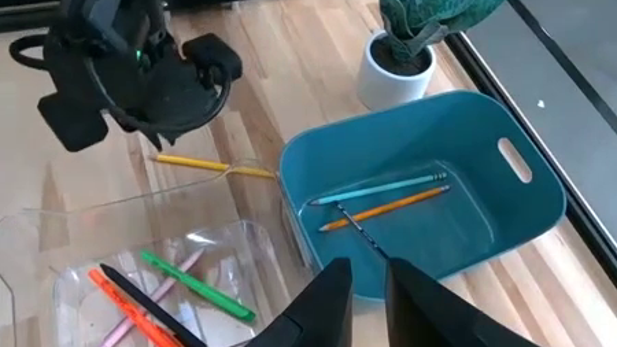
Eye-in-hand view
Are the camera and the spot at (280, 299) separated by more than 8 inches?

yep

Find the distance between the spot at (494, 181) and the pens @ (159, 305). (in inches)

16.2 inches

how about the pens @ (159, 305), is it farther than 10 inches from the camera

yep

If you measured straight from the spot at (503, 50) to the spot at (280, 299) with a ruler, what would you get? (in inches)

79.3 inches

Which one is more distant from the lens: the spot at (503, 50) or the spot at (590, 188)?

the spot at (503, 50)

